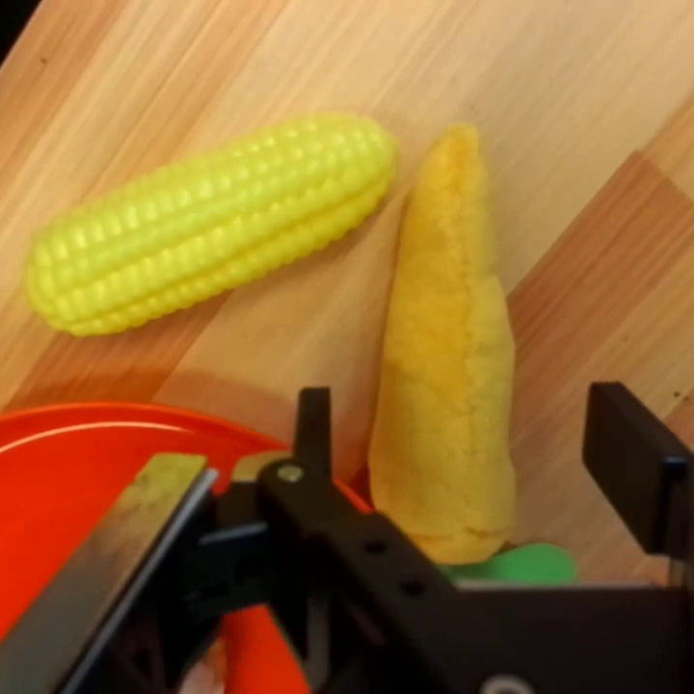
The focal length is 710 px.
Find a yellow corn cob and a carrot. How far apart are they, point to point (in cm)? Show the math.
Yellow corn cob: pixel (213, 226), depth ≈ 15.3 cm
Carrot: pixel (449, 329), depth ≈ 16.2 cm
Offset in the image plane ≈ 5.7 cm
Depth offset = 16.2 − 15.3 = 0.9 cm
Straight-line distance = √(offset in the image plane² + depth offset²) = √(5.7² + 0.9²) = 5.8 cm
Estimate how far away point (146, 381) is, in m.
0.196
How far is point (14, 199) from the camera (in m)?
0.181
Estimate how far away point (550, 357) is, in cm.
19.7
